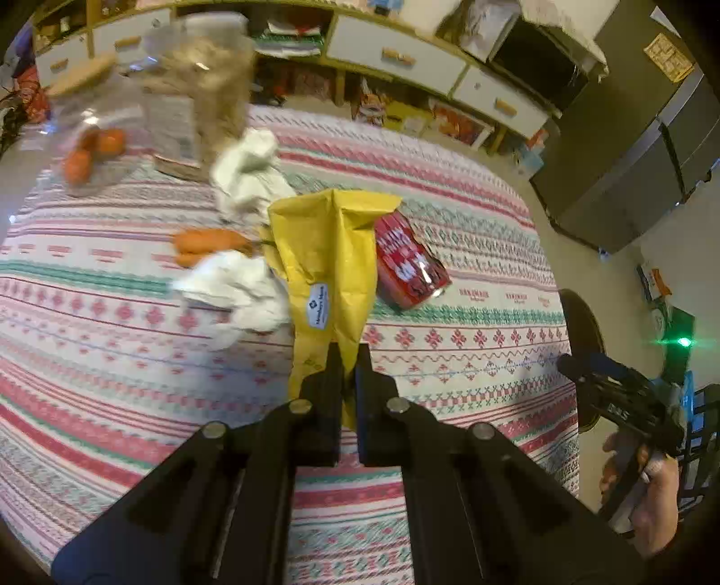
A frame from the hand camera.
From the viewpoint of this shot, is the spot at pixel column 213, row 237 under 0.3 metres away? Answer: Yes.
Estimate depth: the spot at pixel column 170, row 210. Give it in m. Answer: Close to 0.205 metres.
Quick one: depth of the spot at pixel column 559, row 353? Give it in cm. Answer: 27.9 centimetres from the camera.
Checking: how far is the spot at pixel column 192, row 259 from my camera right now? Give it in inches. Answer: 7.3 inches from the camera.
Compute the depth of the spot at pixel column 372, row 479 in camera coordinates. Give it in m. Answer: It's about 0.165 metres away.
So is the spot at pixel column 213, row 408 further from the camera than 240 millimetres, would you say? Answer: No.
